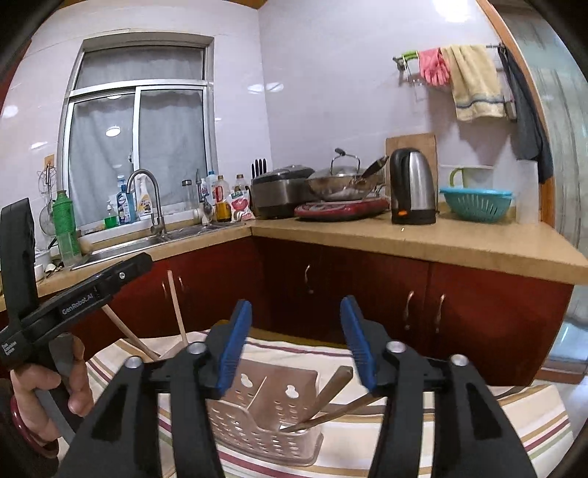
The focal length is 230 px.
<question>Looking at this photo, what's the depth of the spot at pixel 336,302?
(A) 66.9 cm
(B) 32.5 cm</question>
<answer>(A) 66.9 cm</answer>
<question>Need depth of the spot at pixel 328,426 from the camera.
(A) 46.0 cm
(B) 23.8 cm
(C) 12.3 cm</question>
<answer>(B) 23.8 cm</answer>
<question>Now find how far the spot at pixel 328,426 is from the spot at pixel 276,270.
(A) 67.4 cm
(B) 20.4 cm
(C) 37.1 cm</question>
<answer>(A) 67.4 cm</answer>
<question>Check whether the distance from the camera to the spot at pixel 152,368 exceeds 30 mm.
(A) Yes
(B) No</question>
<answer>(A) Yes</answer>
